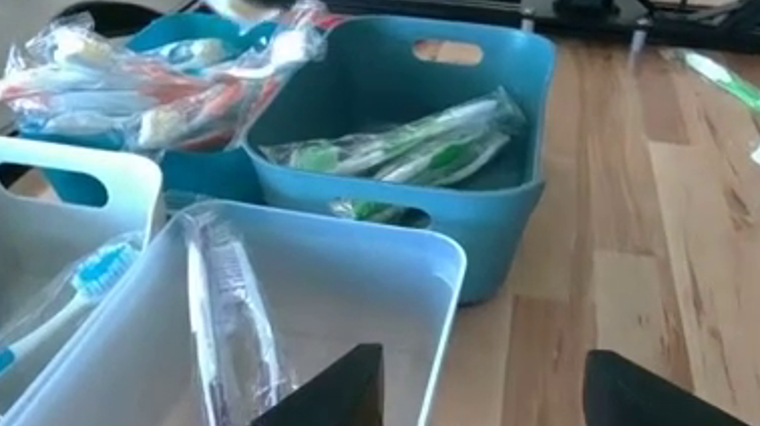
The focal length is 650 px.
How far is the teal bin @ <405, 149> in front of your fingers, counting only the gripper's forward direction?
The along-axis distance from the fingertips to the teal bin @ <405, 149> works out to 0.266 metres.

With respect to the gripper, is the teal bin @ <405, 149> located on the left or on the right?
The lateral correction needed for the teal bin @ <405, 149> is to the left.

